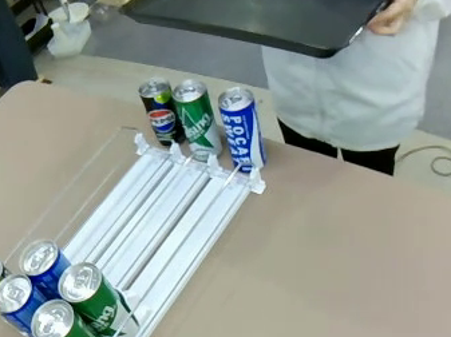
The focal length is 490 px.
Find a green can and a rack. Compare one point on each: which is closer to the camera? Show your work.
Green can: at (84, 286), depth ≈ 52.0 cm
Rack: at (158, 209), depth ≈ 73.9 cm
Comparison: 52.0 < 73.9
Answer: green can
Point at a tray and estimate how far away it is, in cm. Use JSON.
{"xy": [295, 4], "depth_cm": 58.6}
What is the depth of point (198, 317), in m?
0.62
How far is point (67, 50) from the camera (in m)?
2.80
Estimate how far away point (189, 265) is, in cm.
66.3
